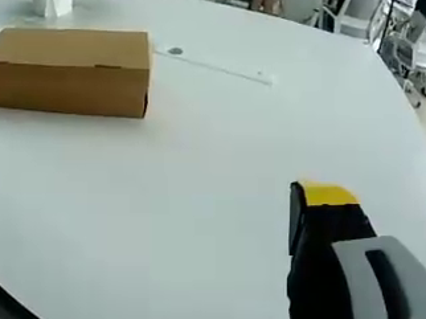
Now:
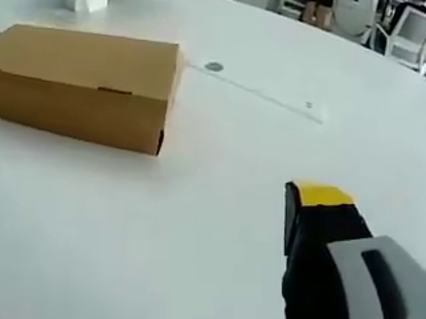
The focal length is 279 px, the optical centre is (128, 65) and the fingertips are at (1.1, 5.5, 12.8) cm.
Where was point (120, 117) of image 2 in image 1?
[110, 89]
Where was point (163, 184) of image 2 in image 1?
[152, 138]
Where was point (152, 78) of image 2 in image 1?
[134, 56]
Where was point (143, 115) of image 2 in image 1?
[130, 85]
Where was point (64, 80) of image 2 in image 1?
[62, 63]
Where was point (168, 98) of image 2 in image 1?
[150, 69]
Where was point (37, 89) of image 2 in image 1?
[39, 75]
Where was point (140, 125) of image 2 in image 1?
[128, 93]
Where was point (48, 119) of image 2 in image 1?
[46, 101]
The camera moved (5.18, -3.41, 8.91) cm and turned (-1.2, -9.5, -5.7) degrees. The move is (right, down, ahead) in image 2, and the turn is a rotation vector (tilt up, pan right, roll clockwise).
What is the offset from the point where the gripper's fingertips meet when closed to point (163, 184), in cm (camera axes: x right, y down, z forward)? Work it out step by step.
In image 1: (152, 138)
Lens distortion: too large to triangulate
Depth by eye ≈ 30.4 cm
Right of the camera ≈ 4.0 cm
Down from the camera ≈ 13.9 cm
Offset = (right, down, depth) - fingertips = (4.0, 13.9, 30.4) - (1.1, 5.5, 12.8) = (2.9, 8.4, 17.6) cm
Between the fingers? no
